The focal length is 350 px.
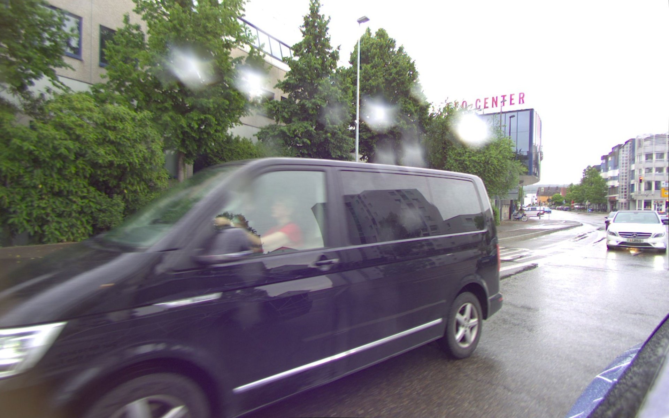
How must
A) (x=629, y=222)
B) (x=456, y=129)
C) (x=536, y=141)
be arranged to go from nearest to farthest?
(x=629, y=222) < (x=456, y=129) < (x=536, y=141)

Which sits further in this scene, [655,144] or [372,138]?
[655,144]

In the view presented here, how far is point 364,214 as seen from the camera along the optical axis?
2.62 meters

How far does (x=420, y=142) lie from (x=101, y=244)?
30.8m

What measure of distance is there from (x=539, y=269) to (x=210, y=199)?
903cm

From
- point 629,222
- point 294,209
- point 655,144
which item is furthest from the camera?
point 655,144

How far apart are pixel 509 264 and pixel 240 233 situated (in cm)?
842

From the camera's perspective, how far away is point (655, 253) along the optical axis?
485 inches

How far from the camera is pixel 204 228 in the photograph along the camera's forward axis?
2.01 meters

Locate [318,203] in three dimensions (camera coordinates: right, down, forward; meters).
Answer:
(-0.09, -0.01, 2.73)

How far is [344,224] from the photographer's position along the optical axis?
8.70 feet

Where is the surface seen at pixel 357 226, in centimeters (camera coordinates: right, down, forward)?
(22, 16, 273)

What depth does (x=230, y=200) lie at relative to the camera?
214 cm

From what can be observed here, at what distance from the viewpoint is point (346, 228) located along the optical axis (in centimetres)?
266

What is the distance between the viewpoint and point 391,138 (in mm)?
26818

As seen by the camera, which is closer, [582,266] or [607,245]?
[582,266]

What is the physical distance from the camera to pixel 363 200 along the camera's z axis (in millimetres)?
2608

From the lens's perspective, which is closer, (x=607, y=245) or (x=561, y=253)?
(x=561, y=253)

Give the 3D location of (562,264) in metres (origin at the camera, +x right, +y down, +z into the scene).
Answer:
(6.28, 1.56, 9.36)

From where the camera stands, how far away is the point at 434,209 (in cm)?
339

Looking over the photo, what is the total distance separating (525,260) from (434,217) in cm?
834

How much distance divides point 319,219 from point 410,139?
2686cm

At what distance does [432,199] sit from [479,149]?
2881 cm
